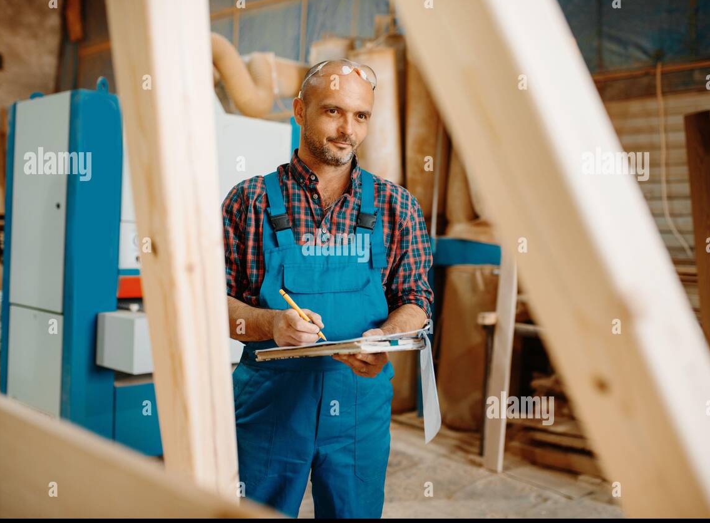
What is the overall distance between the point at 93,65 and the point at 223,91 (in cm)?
479

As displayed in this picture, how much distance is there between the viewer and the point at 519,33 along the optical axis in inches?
17.5

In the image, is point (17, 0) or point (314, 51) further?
point (17, 0)

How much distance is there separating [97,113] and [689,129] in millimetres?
2975

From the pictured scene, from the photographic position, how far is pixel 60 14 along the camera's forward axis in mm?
9132

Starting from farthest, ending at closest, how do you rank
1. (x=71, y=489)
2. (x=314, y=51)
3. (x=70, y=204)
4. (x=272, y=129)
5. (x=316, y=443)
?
1. (x=314, y=51)
2. (x=272, y=129)
3. (x=70, y=204)
4. (x=316, y=443)
5. (x=71, y=489)

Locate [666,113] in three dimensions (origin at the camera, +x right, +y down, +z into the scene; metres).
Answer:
(2.24, -1.06, 4.45)

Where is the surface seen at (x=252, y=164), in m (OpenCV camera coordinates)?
(-0.56, -0.53, 3.30)

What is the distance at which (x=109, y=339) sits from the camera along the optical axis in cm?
280

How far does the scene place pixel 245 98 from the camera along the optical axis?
4941mm

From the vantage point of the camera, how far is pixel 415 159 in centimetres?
474

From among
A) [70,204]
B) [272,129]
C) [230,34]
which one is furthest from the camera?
[230,34]

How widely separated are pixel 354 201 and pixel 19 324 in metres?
2.27

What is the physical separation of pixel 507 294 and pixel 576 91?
321cm

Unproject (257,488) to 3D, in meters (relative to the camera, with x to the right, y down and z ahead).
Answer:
(-0.28, 0.66, 1.73)

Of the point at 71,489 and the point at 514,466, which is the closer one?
the point at 71,489

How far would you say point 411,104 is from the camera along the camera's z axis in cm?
478

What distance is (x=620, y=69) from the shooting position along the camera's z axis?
4.63 m

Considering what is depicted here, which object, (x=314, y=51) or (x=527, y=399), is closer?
(x=527, y=399)

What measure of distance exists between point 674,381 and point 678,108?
4661 mm

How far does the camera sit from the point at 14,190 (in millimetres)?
3230

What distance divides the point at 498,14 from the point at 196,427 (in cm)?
57

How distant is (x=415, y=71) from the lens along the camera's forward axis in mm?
4762
